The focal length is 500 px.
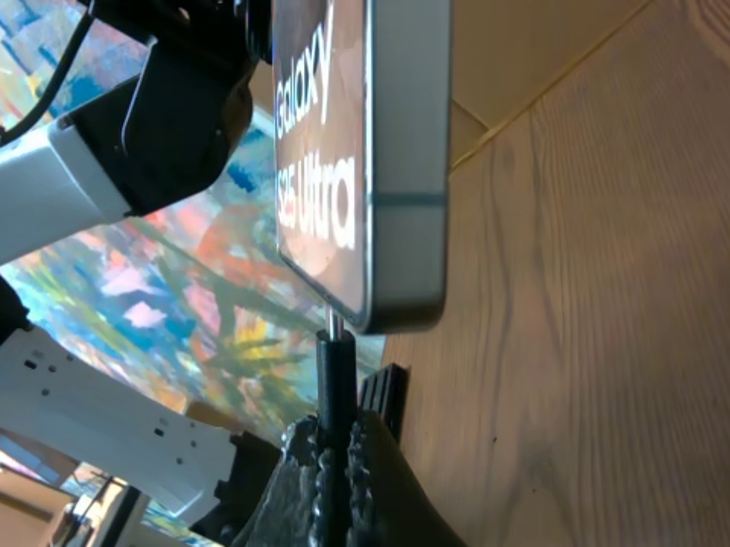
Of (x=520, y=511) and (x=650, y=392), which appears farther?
(x=520, y=511)

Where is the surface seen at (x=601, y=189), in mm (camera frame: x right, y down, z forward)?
(222, -80, 482)

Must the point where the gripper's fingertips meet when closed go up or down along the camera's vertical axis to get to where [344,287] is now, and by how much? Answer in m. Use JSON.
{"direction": "up", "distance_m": 0.033}

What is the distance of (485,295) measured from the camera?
546 millimetres

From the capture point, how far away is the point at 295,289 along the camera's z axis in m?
1.116

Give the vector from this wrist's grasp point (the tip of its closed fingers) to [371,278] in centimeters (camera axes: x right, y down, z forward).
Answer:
(0.9, -3.4, -4.4)

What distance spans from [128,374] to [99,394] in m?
1.352

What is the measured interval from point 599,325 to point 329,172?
1.250 feet

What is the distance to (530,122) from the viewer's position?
68.3cm

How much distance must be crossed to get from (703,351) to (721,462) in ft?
0.226

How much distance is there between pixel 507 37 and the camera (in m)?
0.654

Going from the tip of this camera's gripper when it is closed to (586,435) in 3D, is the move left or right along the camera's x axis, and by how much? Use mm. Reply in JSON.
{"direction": "right", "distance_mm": 159}

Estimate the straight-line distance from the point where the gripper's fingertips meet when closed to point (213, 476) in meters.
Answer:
0.342

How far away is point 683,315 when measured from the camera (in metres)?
0.342

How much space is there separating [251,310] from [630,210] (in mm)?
930

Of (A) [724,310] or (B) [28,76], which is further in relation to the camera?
(B) [28,76]

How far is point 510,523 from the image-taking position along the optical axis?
1.180 ft

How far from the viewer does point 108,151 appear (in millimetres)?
227

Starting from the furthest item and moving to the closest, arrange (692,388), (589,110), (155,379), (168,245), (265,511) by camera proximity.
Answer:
(155,379) > (168,245) > (589,110) > (692,388) > (265,511)

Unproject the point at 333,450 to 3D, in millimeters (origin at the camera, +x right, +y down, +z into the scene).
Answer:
(-5, 29, 81)

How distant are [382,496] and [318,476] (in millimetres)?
11

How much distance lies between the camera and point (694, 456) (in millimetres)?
288

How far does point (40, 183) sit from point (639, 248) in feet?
1.360

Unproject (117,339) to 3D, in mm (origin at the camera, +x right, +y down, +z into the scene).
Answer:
(-745, 200, 1429)

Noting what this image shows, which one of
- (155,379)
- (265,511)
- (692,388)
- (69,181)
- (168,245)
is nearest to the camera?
(265,511)

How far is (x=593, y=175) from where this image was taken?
1.658ft

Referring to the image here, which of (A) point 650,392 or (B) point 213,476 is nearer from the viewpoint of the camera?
(A) point 650,392
